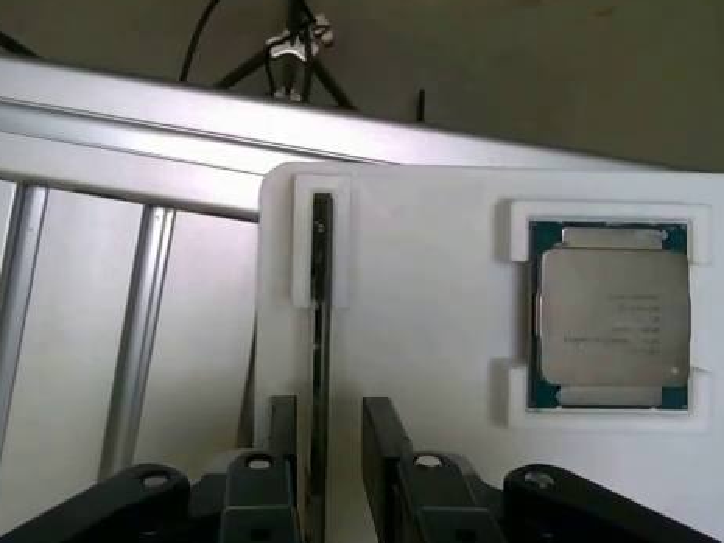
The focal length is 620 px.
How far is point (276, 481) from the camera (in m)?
0.096
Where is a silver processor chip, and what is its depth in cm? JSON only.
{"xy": [611, 324], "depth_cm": 16.8}
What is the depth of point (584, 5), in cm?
108.6
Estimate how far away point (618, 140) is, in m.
1.064
